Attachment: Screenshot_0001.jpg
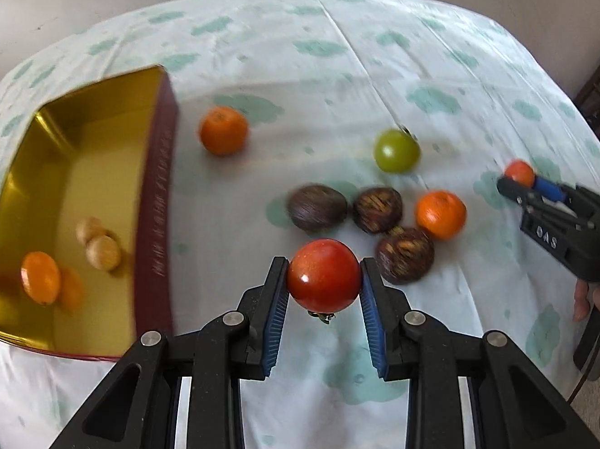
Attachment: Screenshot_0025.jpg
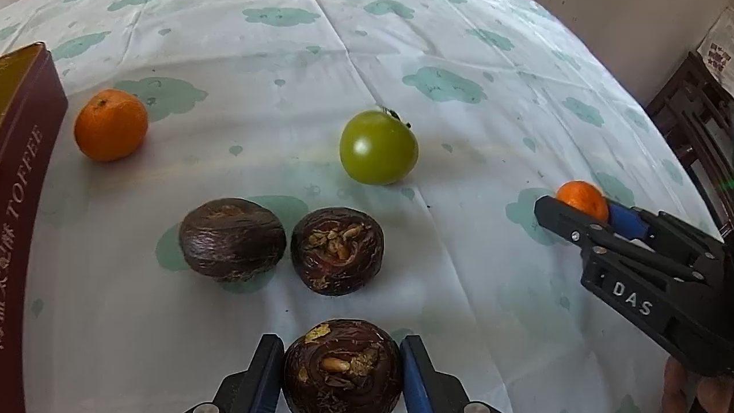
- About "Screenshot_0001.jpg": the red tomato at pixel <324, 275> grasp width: 3 cm
